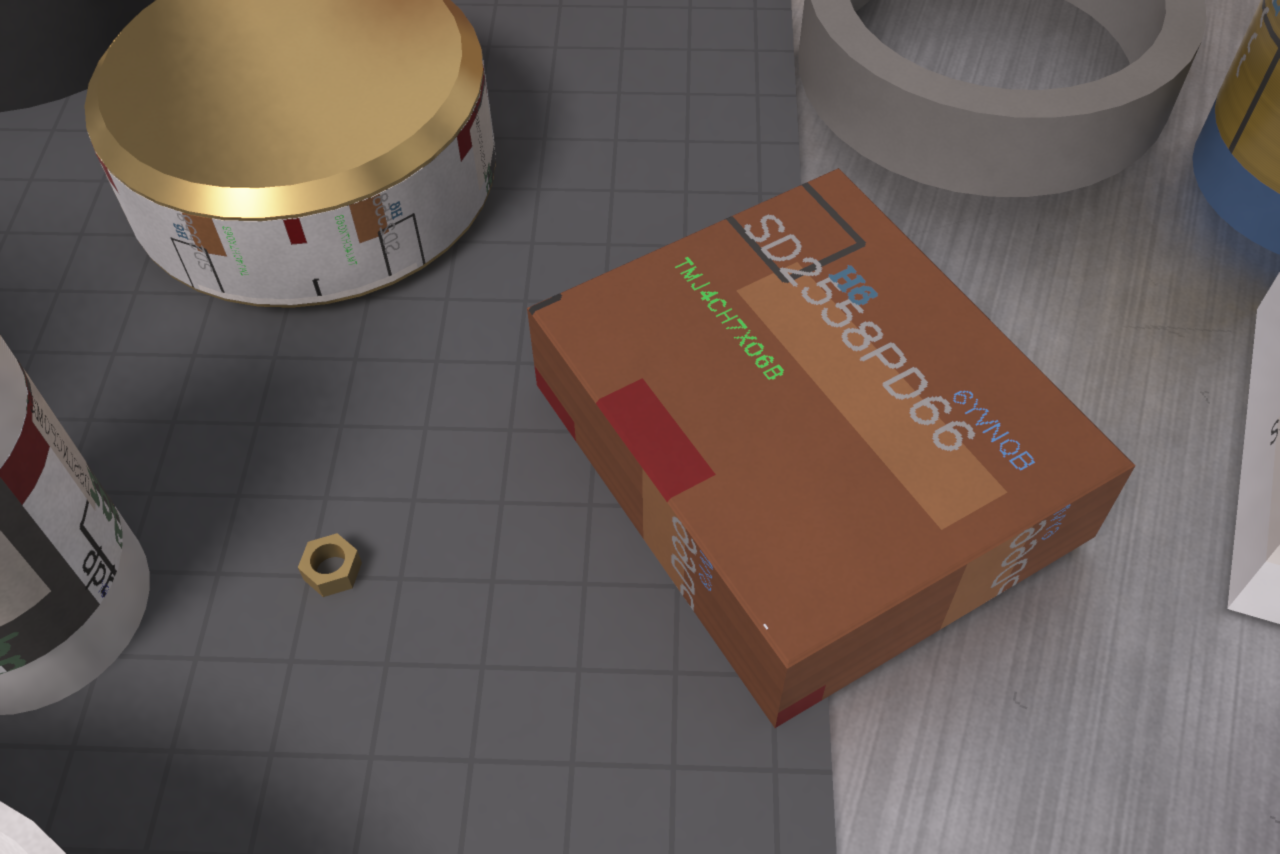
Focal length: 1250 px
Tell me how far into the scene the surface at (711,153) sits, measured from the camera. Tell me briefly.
Depth: 30.1 cm.
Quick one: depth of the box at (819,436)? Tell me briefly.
Looks like 22.1 cm.
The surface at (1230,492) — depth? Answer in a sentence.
Its depth is about 24.7 cm.
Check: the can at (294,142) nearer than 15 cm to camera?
No
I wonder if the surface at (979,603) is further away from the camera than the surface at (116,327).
No
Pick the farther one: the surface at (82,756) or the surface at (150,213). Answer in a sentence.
The more distant is the surface at (150,213).
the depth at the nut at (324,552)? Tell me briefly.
23.5 cm from the camera.
